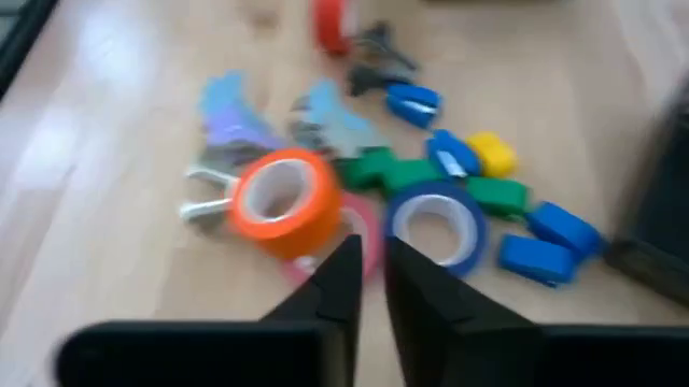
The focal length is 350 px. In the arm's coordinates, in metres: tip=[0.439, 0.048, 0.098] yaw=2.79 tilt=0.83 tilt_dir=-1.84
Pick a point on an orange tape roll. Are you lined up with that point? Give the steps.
Orange tape roll: pixel (291, 173)
Going straight down, the gripper lands at: (375, 307)
Gap right in the image ~ -0.048 m
Gap up in the image ~ 0.069 m
Image right, in the arm's axes = (cos(yaw), sin(yaw)) = (cos(2.79), sin(2.79)) = (-0.939, 0.344)
Image up, in the arm's axes = (-sin(yaw), cos(yaw)) = (-0.344, -0.939)
Move = gap right * image right + gap up * image up = -0.048 * (-0.939, 0.344) + 0.069 * (-0.344, -0.939) = (0.021, -0.081) m
Target = tip + move = (0.439, 0.048) + (0.021, -0.081) = (0.460, -0.033) m
Distance to move = sqrt(0.021**2 + (-0.081)**2) = 0.084 m
Lined up (within 0.02 m)? 0.084 >= 0.02, so no
